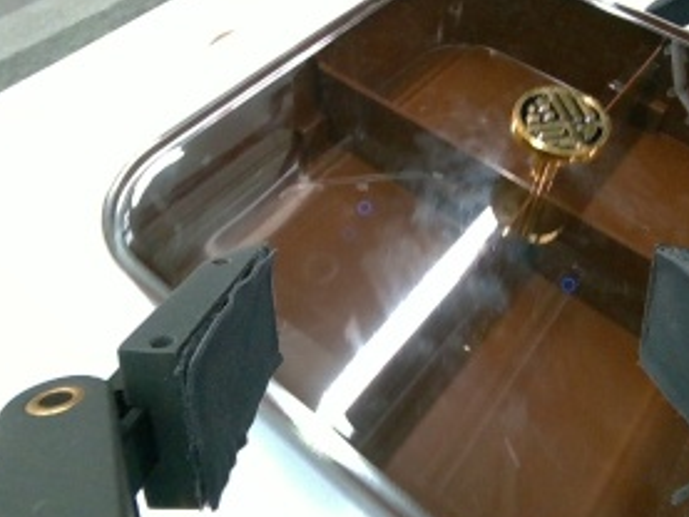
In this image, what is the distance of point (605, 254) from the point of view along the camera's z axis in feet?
0.681

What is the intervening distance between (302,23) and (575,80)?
19.4cm

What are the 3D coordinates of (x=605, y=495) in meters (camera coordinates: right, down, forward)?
(0.097, 0.089, 0.191)

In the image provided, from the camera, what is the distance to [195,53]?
1.231ft

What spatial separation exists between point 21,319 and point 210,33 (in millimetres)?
226

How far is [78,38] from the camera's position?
152.5 centimetres

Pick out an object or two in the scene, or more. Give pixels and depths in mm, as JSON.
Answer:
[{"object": "gold ornament", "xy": [558, 120], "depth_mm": 175}]

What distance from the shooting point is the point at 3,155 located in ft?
1.101

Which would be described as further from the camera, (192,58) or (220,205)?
(192,58)

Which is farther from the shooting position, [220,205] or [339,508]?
[220,205]

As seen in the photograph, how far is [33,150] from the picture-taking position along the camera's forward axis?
33.5 cm

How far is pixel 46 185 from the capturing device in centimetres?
31.9

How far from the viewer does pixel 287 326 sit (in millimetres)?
240

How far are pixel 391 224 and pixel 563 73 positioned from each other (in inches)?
5.72

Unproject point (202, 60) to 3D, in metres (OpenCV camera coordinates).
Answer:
(-0.093, -0.132, 0.370)

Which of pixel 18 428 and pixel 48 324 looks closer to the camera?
pixel 18 428

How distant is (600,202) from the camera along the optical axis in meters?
0.259

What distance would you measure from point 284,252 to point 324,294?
3.0 centimetres
